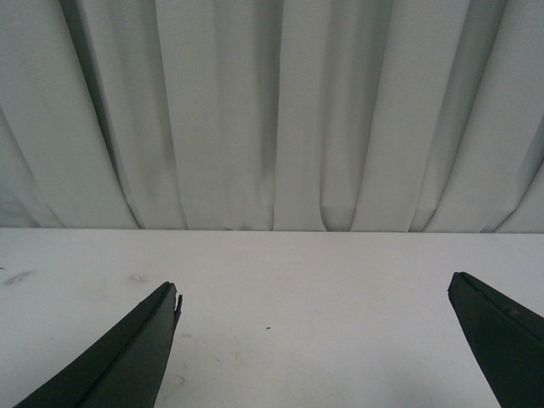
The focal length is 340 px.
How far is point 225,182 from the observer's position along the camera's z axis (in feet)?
1.68

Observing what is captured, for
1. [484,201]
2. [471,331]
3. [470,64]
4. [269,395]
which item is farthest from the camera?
[484,201]

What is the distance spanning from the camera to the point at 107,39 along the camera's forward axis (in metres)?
0.40

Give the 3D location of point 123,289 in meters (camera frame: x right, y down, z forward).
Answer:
(-0.208, 0.114, 0.470)

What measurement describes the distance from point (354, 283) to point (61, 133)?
461 millimetres

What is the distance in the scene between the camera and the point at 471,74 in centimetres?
42.8

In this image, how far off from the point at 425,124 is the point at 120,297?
0.47 meters

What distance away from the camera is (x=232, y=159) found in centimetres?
48.7

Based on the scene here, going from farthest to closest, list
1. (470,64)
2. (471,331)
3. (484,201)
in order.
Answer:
(484,201) → (470,64) → (471,331)

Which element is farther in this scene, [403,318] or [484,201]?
[484,201]

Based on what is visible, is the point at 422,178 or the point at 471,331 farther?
the point at 422,178

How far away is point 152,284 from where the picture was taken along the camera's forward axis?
0.48 meters

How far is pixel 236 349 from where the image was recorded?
0.39m

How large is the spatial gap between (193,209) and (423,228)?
390 millimetres

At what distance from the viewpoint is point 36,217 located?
1.898 feet

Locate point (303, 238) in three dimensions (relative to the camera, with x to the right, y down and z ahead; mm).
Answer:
(52, 51, 571)

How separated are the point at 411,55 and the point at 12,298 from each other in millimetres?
603

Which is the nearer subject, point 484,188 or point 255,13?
point 255,13

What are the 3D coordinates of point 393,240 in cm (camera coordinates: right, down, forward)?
(20.2, 5.4, 56.5)

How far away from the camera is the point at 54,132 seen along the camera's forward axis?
18.35 inches

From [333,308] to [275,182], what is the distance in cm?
19.7

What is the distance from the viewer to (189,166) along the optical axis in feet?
1.60

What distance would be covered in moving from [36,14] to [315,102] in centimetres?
34.0
